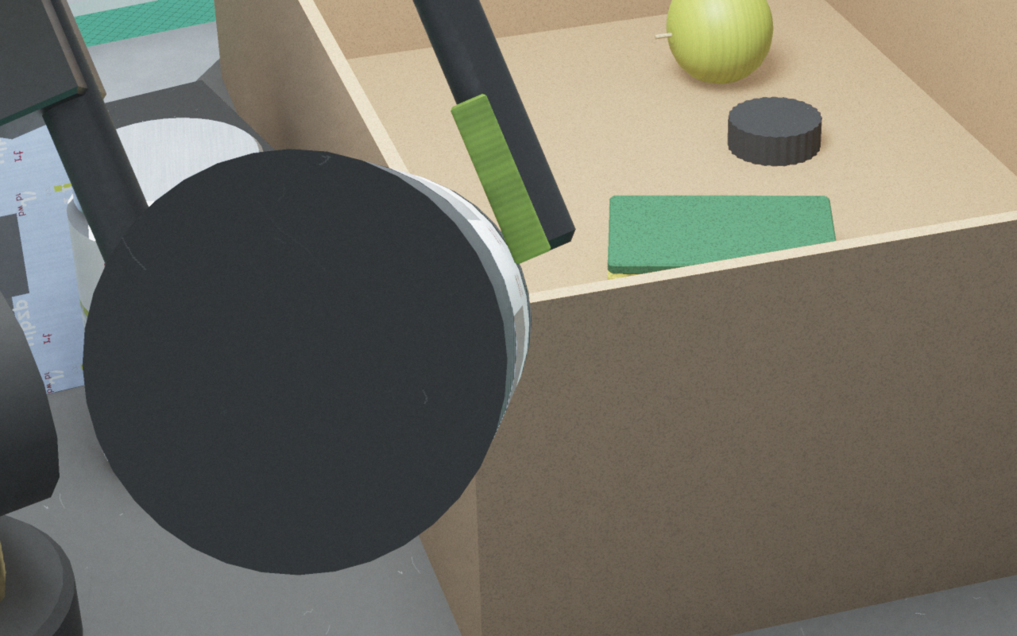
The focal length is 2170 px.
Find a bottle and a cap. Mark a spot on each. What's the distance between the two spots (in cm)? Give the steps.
Bottle: at (303, 358), depth ≈ 30.6 cm
Cap: at (774, 131), depth ≈ 121.2 cm
Offset across the image ≈ 20.8 cm
Depth offset = 121.2 - 30.6 = 90.6 cm
Distance = √(offset across the image² + depth offset²) = √(20.8² + 90.6²) = 93.0 cm
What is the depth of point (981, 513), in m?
0.877
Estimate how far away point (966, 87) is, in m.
1.238
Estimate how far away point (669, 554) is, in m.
0.841
